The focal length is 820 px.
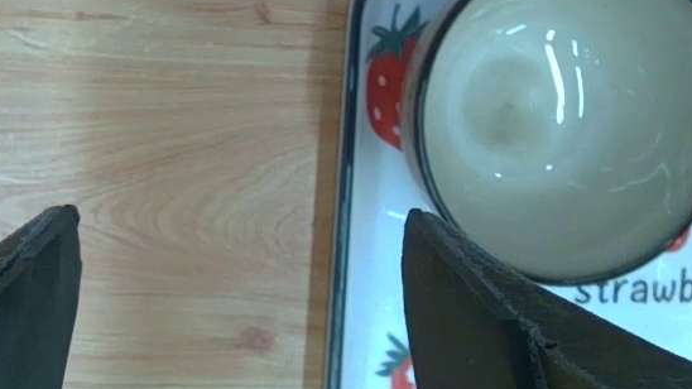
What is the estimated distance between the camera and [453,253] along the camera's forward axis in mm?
122

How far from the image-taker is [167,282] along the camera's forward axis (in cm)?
35.0

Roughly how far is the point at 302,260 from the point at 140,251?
0.233ft

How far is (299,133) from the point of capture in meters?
0.36

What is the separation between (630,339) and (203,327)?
0.28 m

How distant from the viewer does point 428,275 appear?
0.13 m

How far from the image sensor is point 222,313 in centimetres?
36.0

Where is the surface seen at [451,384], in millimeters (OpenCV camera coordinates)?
(14, 26, 117)

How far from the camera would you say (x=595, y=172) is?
1.188 feet

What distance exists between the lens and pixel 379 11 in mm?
348

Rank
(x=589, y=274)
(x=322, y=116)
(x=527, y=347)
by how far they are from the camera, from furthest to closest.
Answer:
(x=322, y=116) > (x=589, y=274) > (x=527, y=347)

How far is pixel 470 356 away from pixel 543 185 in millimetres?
270

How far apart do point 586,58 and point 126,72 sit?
0.19m

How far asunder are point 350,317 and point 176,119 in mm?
116

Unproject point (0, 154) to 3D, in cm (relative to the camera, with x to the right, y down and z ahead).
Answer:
(-14.2, -1.6, 32.1)

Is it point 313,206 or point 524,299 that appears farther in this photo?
point 313,206

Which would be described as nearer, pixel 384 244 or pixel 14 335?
pixel 14 335

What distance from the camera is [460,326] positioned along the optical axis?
114mm

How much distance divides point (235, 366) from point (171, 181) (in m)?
0.09

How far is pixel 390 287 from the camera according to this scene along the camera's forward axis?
0.38m

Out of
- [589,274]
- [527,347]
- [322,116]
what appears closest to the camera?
[527,347]

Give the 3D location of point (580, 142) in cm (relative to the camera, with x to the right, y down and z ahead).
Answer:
(10.0, -2.3, 37.0)
